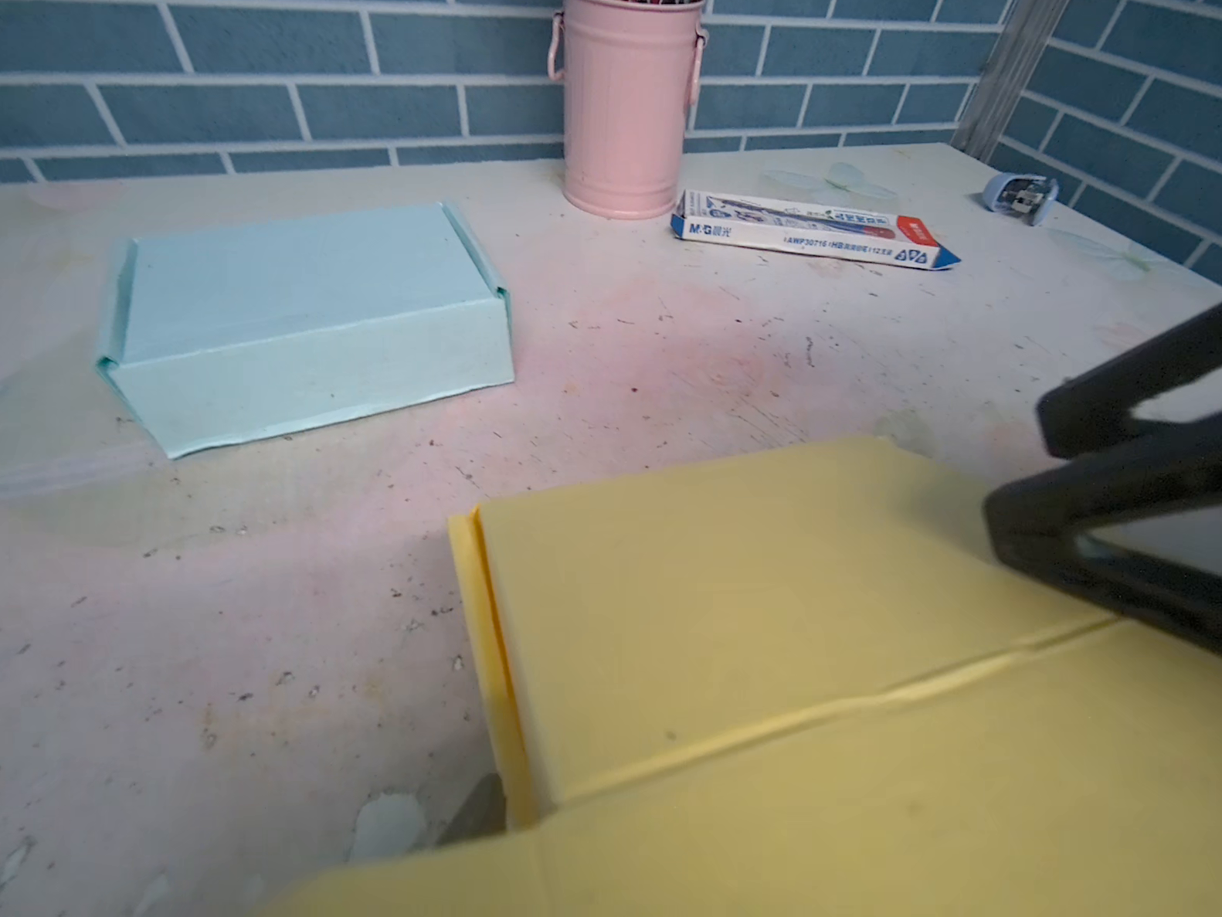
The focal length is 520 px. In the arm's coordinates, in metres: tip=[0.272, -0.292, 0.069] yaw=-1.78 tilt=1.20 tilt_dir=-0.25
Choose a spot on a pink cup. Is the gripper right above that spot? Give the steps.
Pink cup: pixel (636, 45)
Where the gripper would land: (587, 867)
Offset right in the image ~ 0.010 m
Offset up in the image ~ 0.388 m
Image right, in the arm's axes = (cos(yaw), sin(yaw)) = (cos(-1.78), sin(-1.78)) = (-0.208, -0.978)
Image up, in the arm's axes = (-sin(yaw), cos(yaw)) = (0.978, -0.208)
Move = offset right * image right + offset up * image up = 0.010 * (-0.208, -0.978) + 0.388 * (0.978, -0.208) = (0.377, -0.090) m
Target = tip + move = (0.272, -0.292) + (0.377, -0.090) = (0.649, -0.382) m
Length of the move = sqrt(0.377**2 + (-0.090)**2) = 0.388 m
Lined up (within 0.02 m)? 0.388 >= 0.02, so no
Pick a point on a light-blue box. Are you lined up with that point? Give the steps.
Light-blue box: pixel (275, 329)
Where the gripper would land: (587, 867)
Offset right in the image ~ -0.136 m
Offset up in the image ~ 0.164 m
Image right, in the arm's axes = (cos(yaw), sin(yaw)) = (cos(-1.78), sin(-1.78)) = (-0.208, -0.978)
Image up, in the arm's axes = (-sin(yaw), cos(yaw)) = (0.978, -0.208)
Move = offset right * image right + offset up * image up = -0.136 * (-0.208, -0.978) + 0.164 * (0.978, -0.208) = (0.189, 0.099) m
Target = tip + move = (0.272, -0.292) + (0.189, 0.099) = (0.461, -0.193) m
Length of the move = sqrt(0.189**2 + 0.099**2) = 0.213 m
Lined up (within 0.02 m)? 0.213 >= 0.02, so no
